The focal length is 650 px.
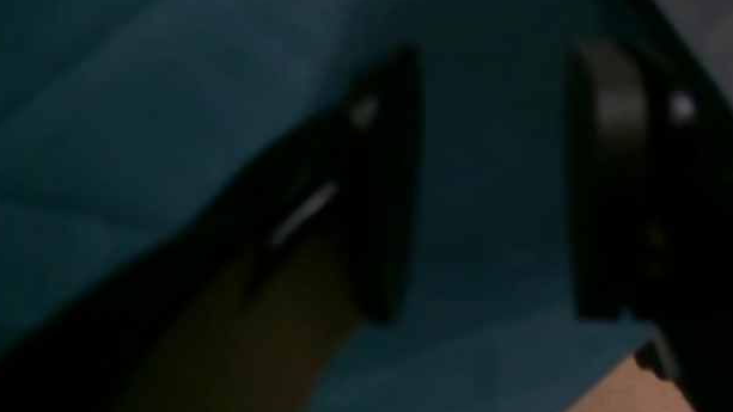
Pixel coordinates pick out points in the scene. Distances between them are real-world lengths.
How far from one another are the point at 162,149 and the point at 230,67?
0.03m

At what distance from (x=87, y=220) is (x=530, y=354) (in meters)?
0.14

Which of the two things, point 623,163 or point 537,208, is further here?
point 537,208

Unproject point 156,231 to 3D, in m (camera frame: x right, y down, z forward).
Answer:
(-0.060, 0.007, 0.214)

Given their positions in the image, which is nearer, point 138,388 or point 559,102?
point 138,388

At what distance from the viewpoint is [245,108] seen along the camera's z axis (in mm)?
205

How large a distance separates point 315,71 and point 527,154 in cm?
6.8

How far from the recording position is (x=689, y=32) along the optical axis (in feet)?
0.57

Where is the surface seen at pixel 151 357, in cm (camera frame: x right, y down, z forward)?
(-1.8, 1.3, 6.4)

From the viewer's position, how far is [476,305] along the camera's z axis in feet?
0.66

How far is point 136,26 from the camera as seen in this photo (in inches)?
8.15

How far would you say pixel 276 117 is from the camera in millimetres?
203

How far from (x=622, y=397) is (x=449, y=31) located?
0.95 m

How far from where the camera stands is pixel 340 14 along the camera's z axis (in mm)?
196

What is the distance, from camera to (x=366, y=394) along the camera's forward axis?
21.0cm

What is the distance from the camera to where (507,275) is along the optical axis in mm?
198

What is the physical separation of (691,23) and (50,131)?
0.634 feet

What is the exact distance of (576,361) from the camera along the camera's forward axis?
198 mm

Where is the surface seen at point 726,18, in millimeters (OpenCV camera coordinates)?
(106, -55, 172)

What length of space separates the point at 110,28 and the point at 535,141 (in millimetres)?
130
